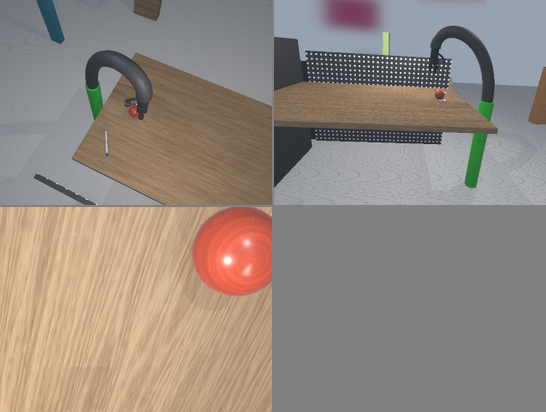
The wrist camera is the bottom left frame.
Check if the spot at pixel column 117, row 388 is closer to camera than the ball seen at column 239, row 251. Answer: Nope
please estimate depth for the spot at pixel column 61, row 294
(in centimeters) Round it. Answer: About 25 cm.
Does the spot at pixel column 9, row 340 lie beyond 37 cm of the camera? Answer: Nope
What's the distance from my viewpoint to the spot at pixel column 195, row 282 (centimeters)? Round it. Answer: I'd say 24 cm.
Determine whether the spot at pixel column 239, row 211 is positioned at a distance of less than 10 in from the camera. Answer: Yep
